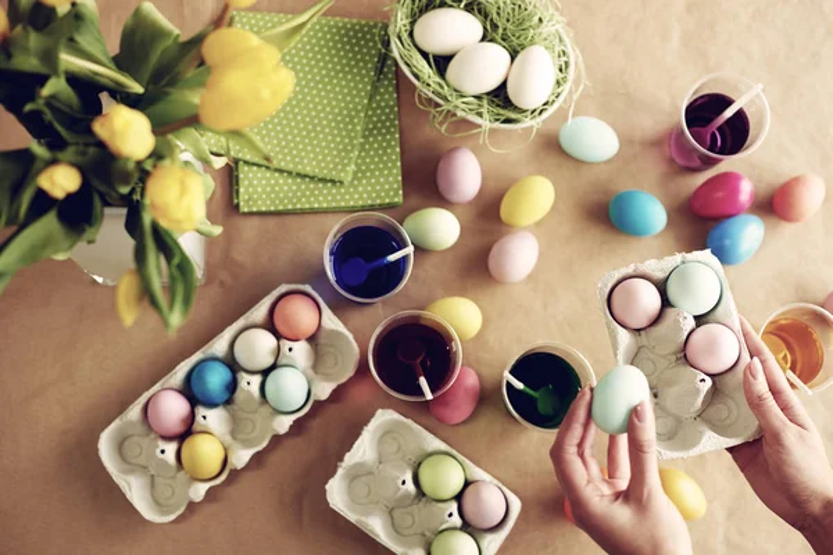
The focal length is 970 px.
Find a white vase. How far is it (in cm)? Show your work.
Pixel: (122, 247)
Opposite edges: (72, 250), (204, 250)
Size in pixels = 204 - 72 = 132 px
Physical size ~ 10.7 cm
Distance from the camera = focal length * physical size / size in pixels = 970 * 10.7 / 132 = 78.6 cm
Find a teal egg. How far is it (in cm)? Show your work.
Pixel: (618, 398)
Opposite edges: (600, 429), (636, 368)
Size in pixels = sqrt((636 - 600)**2 + (429 - 368)**2) = 71 px
Physical size ~ 5.6 cm
Distance from the camera = focal length * physical size / size in pixels = 970 * 5.6 / 71 = 76.5 cm
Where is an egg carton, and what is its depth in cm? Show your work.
Pixel: (226, 421)
Opposite edges: (121, 487), (340, 323)
Size in pixels = sqrt((340 - 121)**2 + (487 - 323)**2) = 274 px
Physical size ~ 23.8 cm
Distance from the camera = focal length * physical size / size in pixels = 970 * 23.8 / 274 = 84.3 cm
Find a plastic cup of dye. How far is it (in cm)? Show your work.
Pixel: (728, 132)
Opposite edges: (675, 161), (754, 86)
Size in pixels = sqrt((754 - 675)**2 + (161 - 86)**2) = 109 px
Physical size ~ 10.3 cm
Distance from the camera = focal length * physical size / size in pixels = 970 * 10.3 / 109 = 91.7 cm
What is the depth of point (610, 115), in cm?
94.1
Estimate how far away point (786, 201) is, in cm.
92.0
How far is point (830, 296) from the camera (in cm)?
91.8
